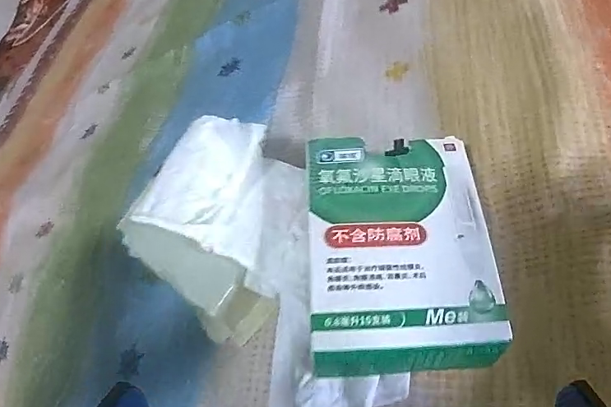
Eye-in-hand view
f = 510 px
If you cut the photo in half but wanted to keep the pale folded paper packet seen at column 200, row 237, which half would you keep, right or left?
Left
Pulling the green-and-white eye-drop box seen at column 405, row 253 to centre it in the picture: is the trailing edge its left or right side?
Right
